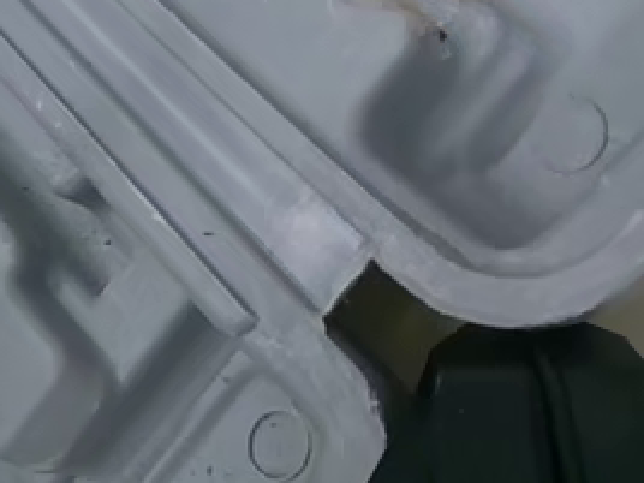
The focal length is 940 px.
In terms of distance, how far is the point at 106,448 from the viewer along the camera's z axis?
0.116 metres

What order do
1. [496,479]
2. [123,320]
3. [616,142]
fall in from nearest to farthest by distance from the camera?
[496,479] → [616,142] → [123,320]

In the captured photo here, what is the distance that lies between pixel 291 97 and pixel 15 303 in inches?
1.68

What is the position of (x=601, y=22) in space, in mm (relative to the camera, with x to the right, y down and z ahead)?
(29, -23, 96)

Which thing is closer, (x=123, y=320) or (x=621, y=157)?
(x=621, y=157)

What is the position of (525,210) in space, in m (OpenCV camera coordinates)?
(0.021, -0.003, 0.095)

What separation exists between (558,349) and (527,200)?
21 millimetres

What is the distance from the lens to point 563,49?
96 mm

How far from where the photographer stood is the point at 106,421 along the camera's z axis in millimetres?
114

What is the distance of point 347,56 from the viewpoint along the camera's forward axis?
96 millimetres

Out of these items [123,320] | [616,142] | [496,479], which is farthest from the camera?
[123,320]

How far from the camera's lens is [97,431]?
4.48 inches

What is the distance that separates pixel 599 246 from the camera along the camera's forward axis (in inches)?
2.87

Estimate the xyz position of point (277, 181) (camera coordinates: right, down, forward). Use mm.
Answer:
(-4, -6, 95)

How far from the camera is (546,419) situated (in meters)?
0.074

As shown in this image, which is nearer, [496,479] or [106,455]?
[496,479]

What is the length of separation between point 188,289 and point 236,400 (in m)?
0.017

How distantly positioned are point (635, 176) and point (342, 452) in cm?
3.5

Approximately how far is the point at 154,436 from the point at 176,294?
0.017 meters

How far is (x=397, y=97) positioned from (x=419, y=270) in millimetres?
22

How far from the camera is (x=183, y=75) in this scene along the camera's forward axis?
0.104 metres

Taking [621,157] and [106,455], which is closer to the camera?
[621,157]

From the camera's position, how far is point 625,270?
7.2 cm
